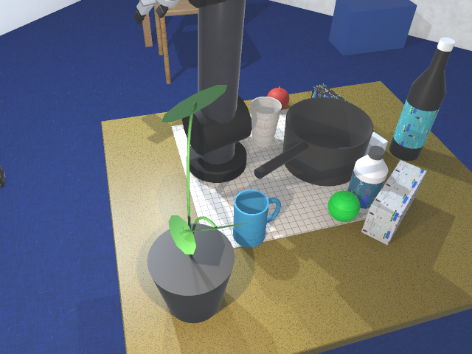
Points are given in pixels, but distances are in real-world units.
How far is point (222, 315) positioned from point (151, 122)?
597 mm

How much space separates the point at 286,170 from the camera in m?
1.03

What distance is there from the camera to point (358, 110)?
1026 mm

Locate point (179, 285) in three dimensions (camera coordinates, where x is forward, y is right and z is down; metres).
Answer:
(0.650, -0.086, 0.166)

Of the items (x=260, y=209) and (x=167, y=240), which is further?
(x=260, y=209)

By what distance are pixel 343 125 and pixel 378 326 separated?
51.7 centimetres

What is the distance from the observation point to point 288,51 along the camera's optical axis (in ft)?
9.87

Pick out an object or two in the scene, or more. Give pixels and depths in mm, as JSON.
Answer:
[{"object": "pot", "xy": [322, 131], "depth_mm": 1119}]

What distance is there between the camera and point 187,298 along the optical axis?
647 millimetres

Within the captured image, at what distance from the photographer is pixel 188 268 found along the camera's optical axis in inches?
26.45

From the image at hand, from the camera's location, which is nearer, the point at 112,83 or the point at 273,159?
the point at 273,159

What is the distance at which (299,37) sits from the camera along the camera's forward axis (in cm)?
316.2

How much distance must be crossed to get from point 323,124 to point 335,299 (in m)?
0.49

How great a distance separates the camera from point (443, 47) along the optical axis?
34.74 inches

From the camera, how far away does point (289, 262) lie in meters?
0.84

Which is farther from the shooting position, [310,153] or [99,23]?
[99,23]

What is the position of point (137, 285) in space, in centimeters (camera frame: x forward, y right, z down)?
(79.1, -18.3, 20.2)

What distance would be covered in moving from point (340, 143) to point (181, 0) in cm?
174.6
